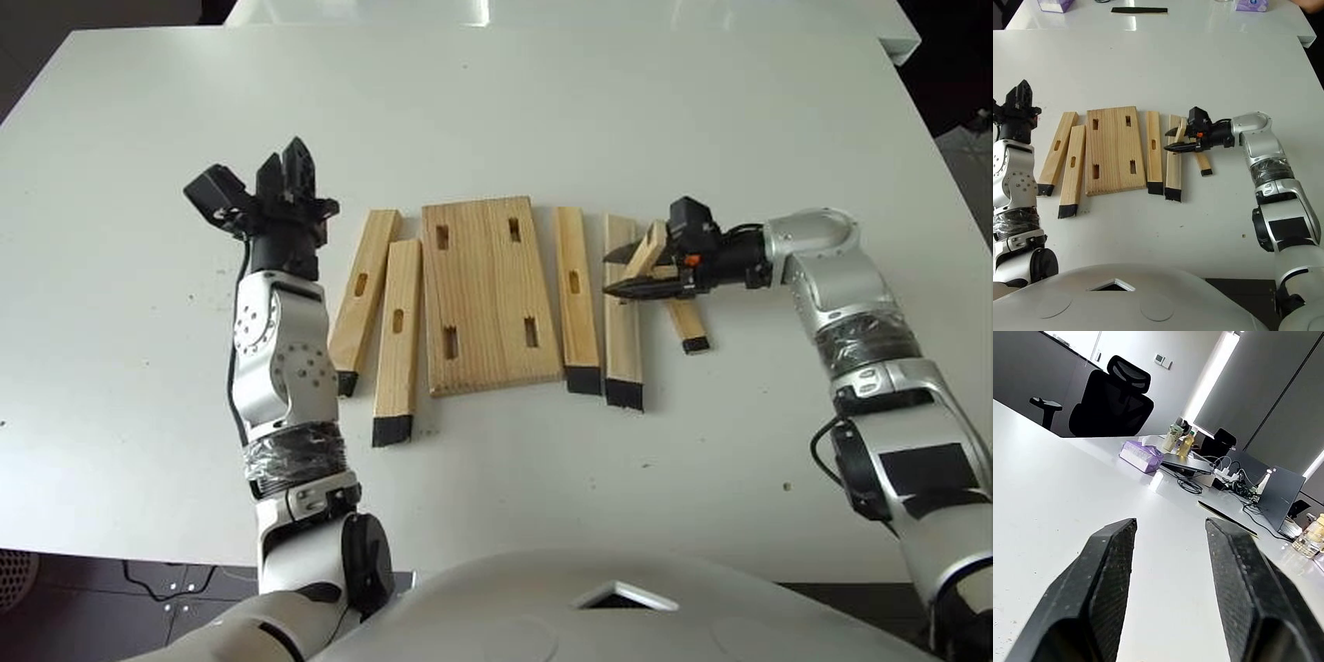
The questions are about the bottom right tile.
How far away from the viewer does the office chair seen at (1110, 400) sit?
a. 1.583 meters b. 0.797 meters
a
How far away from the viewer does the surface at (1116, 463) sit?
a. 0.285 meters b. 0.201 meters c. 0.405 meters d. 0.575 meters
d
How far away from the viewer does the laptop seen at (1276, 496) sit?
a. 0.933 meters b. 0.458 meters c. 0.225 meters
a
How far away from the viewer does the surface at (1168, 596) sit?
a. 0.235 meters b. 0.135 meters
a
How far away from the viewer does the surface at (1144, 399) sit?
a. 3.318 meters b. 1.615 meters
b
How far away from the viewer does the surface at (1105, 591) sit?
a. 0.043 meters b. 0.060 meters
b
